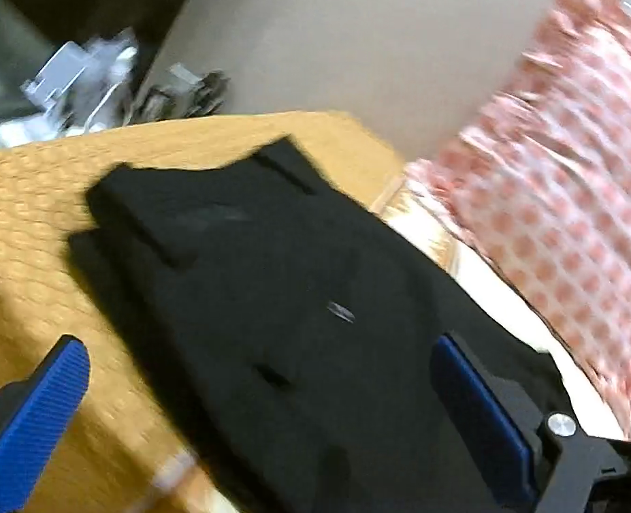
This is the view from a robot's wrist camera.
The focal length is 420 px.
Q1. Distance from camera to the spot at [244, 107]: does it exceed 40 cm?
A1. Yes.

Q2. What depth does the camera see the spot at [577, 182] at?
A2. Around 46.3 cm.

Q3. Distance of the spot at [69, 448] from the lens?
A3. It's about 12.3 cm away.

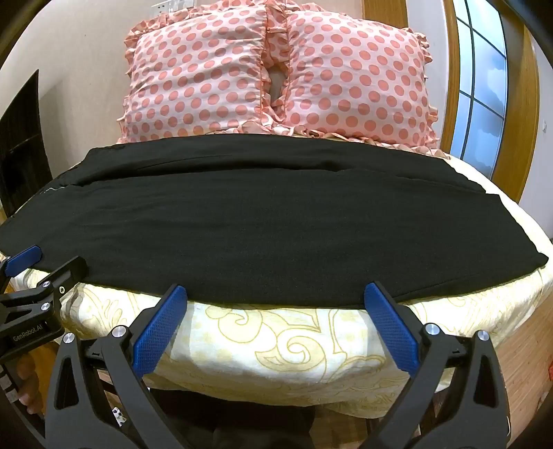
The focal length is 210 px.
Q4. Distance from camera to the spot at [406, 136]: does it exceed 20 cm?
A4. Yes.

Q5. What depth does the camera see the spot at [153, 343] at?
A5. Around 6.7 cm.

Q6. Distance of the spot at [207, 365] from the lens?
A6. It's about 8.3 cm away.

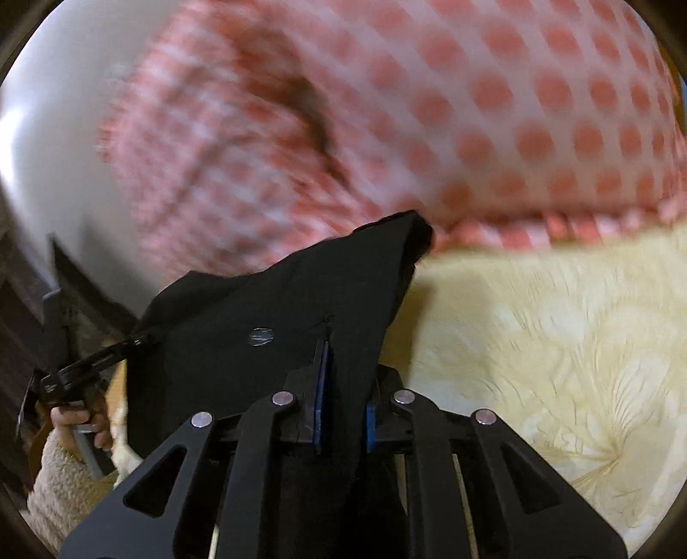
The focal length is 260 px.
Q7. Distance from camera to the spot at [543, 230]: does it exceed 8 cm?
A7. Yes.

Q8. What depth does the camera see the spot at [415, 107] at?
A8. Around 15.5 cm.

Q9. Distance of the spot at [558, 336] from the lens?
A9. It's about 12.1 cm away.

